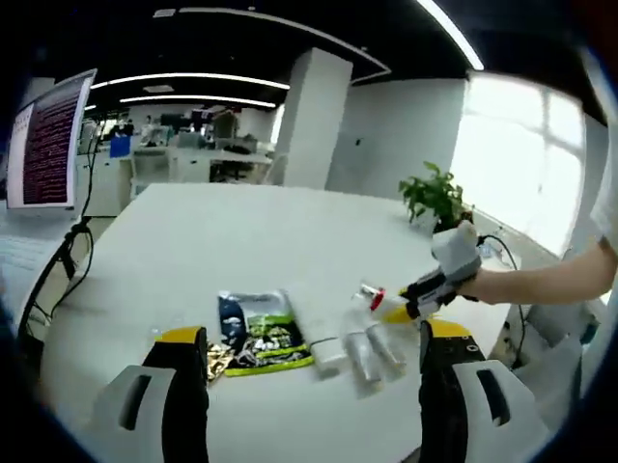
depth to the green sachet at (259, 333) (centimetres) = 26.4
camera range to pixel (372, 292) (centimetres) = 33.3
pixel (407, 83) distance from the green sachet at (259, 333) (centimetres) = 357.9
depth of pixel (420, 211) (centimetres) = 92.8
